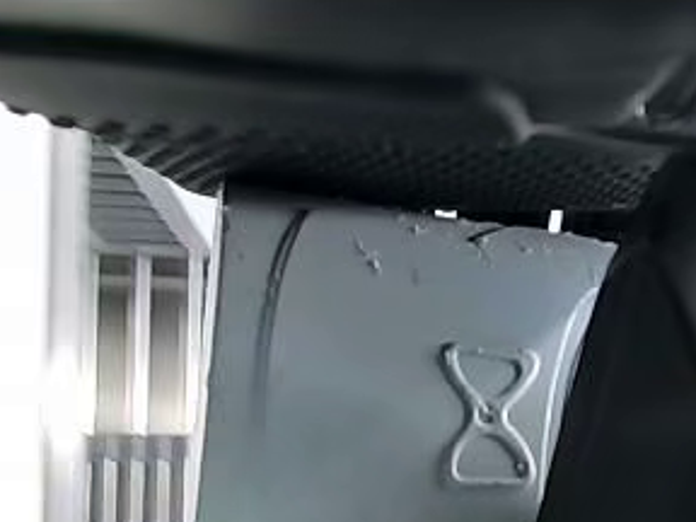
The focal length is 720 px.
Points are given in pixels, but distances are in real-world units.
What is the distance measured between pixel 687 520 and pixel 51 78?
0.058 m

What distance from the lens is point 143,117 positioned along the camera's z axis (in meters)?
0.067

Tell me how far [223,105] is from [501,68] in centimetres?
2.2

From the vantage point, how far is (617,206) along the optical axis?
2.96 inches

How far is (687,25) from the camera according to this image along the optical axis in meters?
0.047

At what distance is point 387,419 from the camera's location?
0.074m

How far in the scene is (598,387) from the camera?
0.058 m

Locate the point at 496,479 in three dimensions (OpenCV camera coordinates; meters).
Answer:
(0.015, 0.023, 0.072)

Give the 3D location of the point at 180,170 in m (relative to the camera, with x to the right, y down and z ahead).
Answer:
(-0.017, -0.009, 0.081)

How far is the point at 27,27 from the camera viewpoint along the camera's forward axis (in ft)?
0.188

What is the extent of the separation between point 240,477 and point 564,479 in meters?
0.034

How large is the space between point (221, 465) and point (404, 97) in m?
0.042

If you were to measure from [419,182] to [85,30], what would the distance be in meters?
0.033

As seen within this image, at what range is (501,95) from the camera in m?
0.054

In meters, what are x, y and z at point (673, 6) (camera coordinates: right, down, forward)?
(0.020, -0.015, 0.046)

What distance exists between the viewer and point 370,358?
0.246ft

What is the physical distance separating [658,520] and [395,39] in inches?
1.56

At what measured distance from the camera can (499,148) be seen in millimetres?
68
